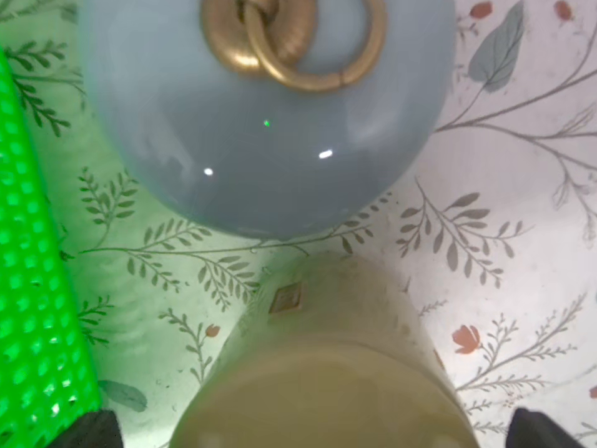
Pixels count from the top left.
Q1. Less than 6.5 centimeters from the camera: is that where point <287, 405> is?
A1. no

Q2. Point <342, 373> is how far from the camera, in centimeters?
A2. 9.2 centimeters

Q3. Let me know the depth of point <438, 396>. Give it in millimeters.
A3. 93 millimeters

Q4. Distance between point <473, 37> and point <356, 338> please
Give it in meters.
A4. 0.125 meters

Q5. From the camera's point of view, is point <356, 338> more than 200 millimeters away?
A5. no

